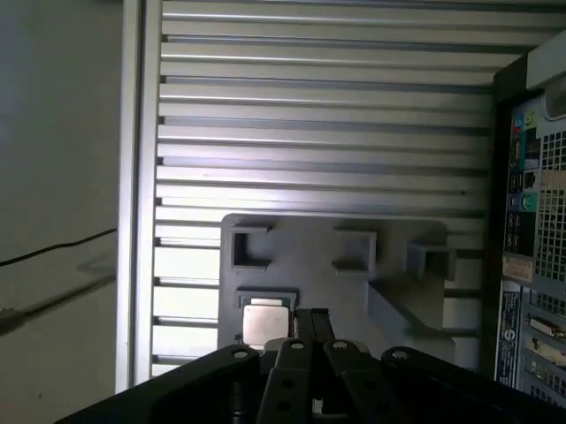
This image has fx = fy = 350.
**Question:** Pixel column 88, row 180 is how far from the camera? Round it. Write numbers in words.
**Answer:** One hundred nineteen centimetres.

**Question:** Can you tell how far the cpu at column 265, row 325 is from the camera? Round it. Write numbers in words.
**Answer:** Thirty-two centimetres.

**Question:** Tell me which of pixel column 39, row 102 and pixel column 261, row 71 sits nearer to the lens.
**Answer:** Pixel column 261, row 71.

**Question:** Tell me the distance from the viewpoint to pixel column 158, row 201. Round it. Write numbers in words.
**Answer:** Thirty-five centimetres.

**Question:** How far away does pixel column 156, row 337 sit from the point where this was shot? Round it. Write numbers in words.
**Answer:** Thirty-five centimetres.

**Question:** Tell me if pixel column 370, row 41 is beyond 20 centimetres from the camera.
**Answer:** Yep.

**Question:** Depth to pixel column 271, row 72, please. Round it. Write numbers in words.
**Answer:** Thirty-four centimetres.

